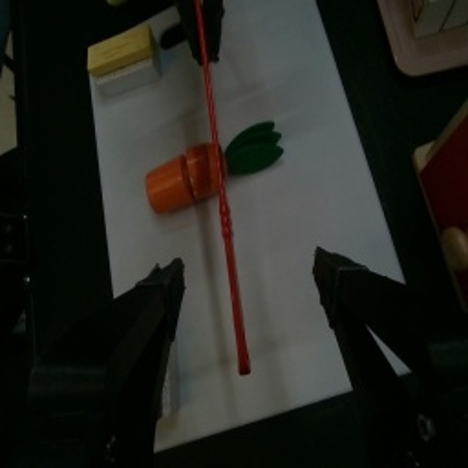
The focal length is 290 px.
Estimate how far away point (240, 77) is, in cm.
31.5
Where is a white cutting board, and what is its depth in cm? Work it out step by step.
Position in the image: (276, 63)
Endpoints: (111, 250), (368, 172)
Apparent size = √((368 − 111)² + (250 − 172)²) = 269 px
True size ≈ 26.4 cm
Distance from the camera = focal length × true size ÷ apparent size = 290 × 26.4 ÷ 269 = 28.5 cm
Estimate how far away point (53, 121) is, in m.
0.355
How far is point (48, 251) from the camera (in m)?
0.318
